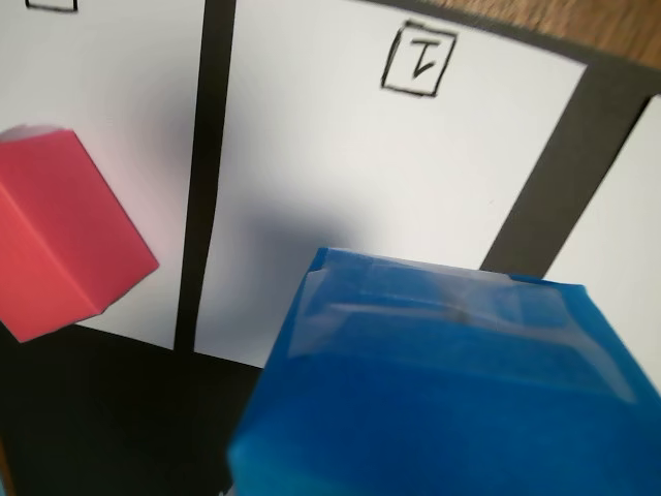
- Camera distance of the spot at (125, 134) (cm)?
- 14.7 cm
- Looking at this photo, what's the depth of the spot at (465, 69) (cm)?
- 13.3 cm
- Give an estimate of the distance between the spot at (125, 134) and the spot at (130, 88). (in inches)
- 0.7 in
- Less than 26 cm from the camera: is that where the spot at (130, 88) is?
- yes
